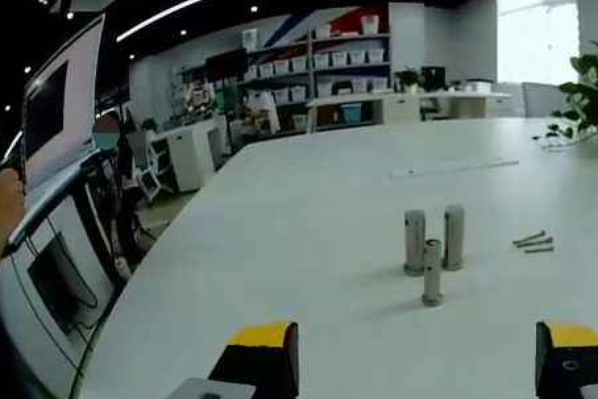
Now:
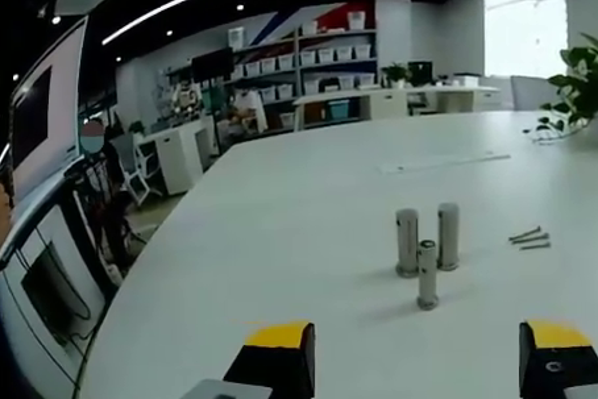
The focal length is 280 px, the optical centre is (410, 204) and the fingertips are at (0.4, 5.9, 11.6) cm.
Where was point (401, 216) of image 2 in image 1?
[409, 217]
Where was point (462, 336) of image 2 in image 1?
[465, 333]
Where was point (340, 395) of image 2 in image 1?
[343, 387]
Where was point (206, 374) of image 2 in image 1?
[195, 372]
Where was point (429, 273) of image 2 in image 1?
[434, 271]
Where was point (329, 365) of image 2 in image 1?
[334, 358]
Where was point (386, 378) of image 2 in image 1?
[389, 371]
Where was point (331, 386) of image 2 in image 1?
[334, 378]
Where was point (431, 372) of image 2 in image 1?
[433, 365]
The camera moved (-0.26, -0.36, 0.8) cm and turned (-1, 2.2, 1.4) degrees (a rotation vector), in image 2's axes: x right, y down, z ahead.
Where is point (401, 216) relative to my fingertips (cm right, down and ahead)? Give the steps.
Same point in image 1: (409, 217)
Lens distortion: small
With the camera's turn undone = (409, 217) rotated by (1, -2.2, -1.4) degrees = (399, 212)
Shift in y = 212 - 216 = -4 px, too small to triangulate
Estimated depth ≈ 23.9 cm
Right of the camera = (x - centre x) · depth / focal length = (401 - 410) · 23.9 / 280 = -0.8 cm
Down from the camera = (y - centre y) · depth / focal length = (216 - 204) · 23.9 / 280 = 1.0 cm
From the fingertips = (right, down, depth) - fingertips = (-0.8, 1.0, 23.9) - (0.4, 5.9, 11.6) = (-1.2, -4.9, 12.3) cm
Would the fingertips close on that exact spot? no
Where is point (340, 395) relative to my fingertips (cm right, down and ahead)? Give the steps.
Same point in image 1: (343, 387)
Lens distortion: too large to triangulate
Estimated depth ≈ 14.9 cm
Right of the camera ≈ -4.7 cm
Down from the camera ≈ 12.7 cm
From the fingertips = (right, down, depth) - fingertips = (-4.7, 12.7, 14.9) - (0.4, 5.9, 11.6) = (-5.1, 6.8, 3.3) cm
Would the fingertips close on that exact spot? no
